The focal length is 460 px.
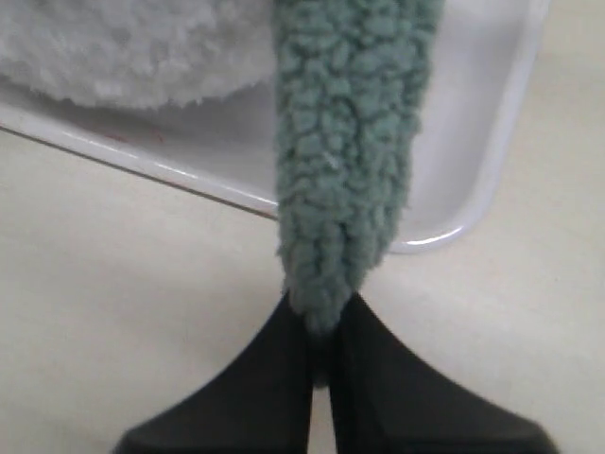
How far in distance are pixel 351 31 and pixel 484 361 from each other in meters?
0.126

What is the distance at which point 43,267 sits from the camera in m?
0.164

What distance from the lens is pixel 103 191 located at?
167 millimetres

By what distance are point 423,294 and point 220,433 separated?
11.9 cm

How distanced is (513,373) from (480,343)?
0.014 m

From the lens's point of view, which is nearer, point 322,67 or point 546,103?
point 322,67

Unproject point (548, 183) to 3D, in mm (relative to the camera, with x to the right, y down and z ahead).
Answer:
(88, -9, 167)

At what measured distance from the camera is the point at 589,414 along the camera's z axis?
0.157 meters

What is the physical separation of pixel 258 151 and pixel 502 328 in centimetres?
10.4

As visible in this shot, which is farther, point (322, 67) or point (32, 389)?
point (32, 389)

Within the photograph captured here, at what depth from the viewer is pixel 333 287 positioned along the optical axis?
9.4 centimetres

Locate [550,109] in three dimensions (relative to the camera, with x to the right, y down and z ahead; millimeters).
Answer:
(90, -36, 170)

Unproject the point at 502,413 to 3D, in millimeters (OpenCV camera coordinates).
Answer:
(25, 26, 59)

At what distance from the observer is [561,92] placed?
17.1 cm

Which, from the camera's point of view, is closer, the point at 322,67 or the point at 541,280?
the point at 322,67

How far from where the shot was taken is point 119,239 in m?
0.165

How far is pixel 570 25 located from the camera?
0.572 feet

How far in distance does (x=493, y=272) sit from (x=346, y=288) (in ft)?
0.289

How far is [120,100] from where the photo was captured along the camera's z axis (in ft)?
0.426

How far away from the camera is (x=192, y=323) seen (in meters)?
0.161

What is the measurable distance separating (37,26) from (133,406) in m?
0.120
